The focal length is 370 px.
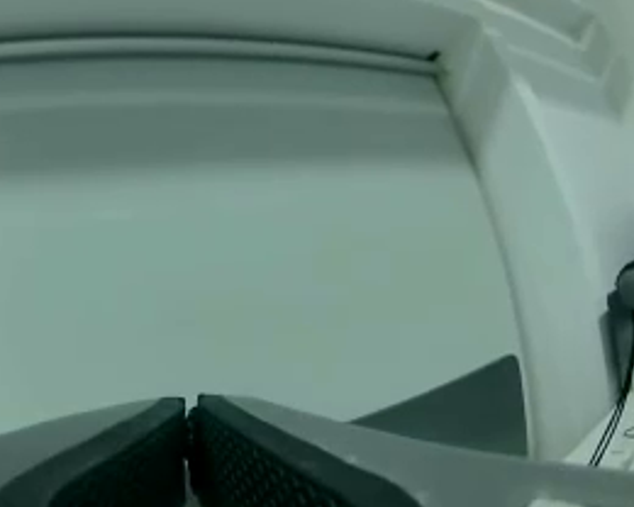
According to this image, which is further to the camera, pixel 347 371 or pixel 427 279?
pixel 427 279

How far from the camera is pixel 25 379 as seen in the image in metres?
0.449

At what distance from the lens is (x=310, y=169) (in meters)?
0.795

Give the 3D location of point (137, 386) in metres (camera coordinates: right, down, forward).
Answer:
(-0.276, 0.225, 0.537)

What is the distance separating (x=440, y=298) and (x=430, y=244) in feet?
0.410

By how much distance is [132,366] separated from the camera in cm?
53.9

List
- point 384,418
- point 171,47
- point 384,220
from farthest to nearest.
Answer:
point 384,220 → point 171,47 → point 384,418

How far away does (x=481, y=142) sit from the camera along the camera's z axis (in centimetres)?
105.7

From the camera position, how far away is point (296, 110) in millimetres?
818

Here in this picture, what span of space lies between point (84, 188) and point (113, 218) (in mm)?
79

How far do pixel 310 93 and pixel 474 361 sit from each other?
2.430 feet

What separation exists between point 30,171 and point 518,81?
1.196 meters

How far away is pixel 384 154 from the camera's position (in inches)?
35.89

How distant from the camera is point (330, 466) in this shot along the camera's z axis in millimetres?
73

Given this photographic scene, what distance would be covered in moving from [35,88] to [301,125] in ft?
1.917

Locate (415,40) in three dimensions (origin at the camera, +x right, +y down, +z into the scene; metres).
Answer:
(0.314, -0.594, 0.999)

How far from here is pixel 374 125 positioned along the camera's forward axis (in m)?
0.924

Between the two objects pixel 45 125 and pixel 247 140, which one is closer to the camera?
pixel 45 125

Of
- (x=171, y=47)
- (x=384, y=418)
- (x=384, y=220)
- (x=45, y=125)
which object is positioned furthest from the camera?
(x=384, y=220)

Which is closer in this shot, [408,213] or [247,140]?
[247,140]

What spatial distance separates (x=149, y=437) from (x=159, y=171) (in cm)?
63.4

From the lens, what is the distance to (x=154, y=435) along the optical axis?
86mm

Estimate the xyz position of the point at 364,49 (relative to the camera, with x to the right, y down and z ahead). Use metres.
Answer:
(0.156, -0.548, 0.958)
